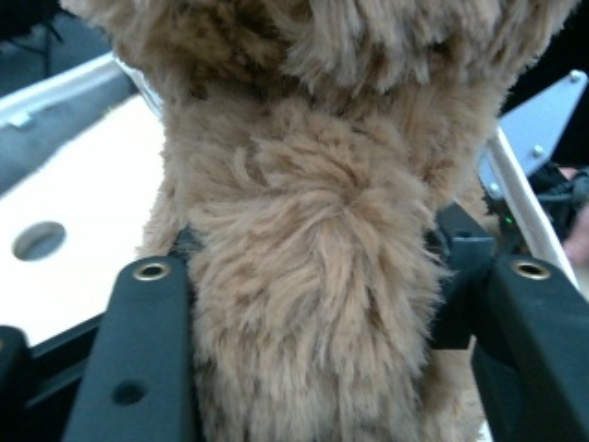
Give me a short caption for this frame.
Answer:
Gripper holding a fluffy brown plush toy
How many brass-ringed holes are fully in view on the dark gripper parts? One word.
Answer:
Two
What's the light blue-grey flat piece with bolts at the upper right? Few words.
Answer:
A bolted bracket or plate
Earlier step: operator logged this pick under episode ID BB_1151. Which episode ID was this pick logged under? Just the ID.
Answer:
BB_1151
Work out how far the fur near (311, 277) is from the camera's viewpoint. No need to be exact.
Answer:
around 70 mm
